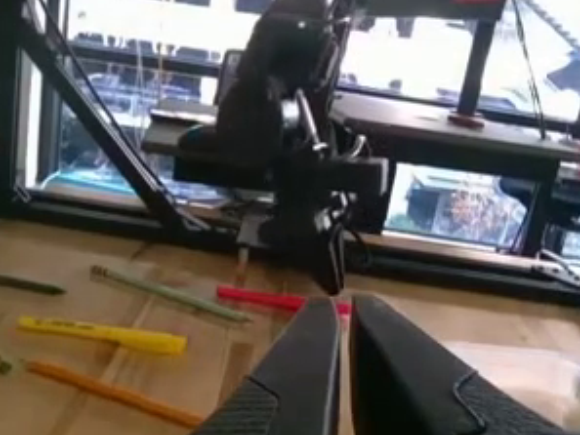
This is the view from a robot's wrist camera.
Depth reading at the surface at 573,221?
Roughly 310.8 centimetres.
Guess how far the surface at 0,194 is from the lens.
Roughly 73.5 centimetres.
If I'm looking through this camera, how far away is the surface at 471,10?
Roughly 115.0 centimetres.
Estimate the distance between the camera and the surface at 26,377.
Roughly 43.8 centimetres.
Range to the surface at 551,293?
Roughly 77.1 centimetres.
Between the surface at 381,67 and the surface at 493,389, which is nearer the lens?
The surface at 493,389.
